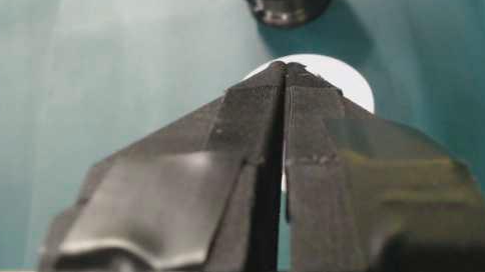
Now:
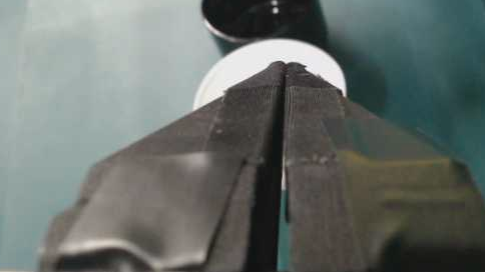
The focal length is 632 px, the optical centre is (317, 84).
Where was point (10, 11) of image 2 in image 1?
[41, 12]
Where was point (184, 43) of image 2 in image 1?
[213, 51]
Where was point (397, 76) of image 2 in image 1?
[425, 94]
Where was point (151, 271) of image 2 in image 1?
on the gripper
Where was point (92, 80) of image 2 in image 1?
[120, 84]
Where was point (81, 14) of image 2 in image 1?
[111, 18]
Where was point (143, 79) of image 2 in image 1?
[171, 85]
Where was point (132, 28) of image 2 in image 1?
[162, 34]
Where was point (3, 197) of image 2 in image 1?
[29, 197]
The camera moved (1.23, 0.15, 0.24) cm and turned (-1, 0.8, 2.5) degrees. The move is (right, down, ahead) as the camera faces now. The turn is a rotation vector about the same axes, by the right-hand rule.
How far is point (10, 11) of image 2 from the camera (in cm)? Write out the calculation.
Match in image 1: (41, 12)
Lens distortion: small
Corrected for the turn = (41, 12) rotated by (1, -0.8, -2.5) degrees = (27, 13)
Parallax in x = 27 − 10 = 17 px
Pixels from centre = 27 − 317 = -290 px
Depth = (focal length × move right − pixels from centre × move ahead) / parallax = (632 × 1.23 − (-290) × 0.24) / 17 = (777.36 − (-69.6)) / 17 = 846.96 / 17 = 49.8 cm
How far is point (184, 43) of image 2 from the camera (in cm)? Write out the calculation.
Match in image 1: (213, 51)
Lens distortion: small
Corrected for the turn = (213, 51) rotated by (1, -0.8, -2.5) degrees = (202, 45)
Parallax in x = 202 − 184 = 18 px
Pixels from centre = 202 − 317 = -115 px
Depth = (focal length × move right − pixels from centre × move ahead) / parallax = (632 × 1.23 − (-115) × 0.24) / 18 = (777.36 − (-27.6)) / 18 = 804.96 / 18 = 44.7 cm
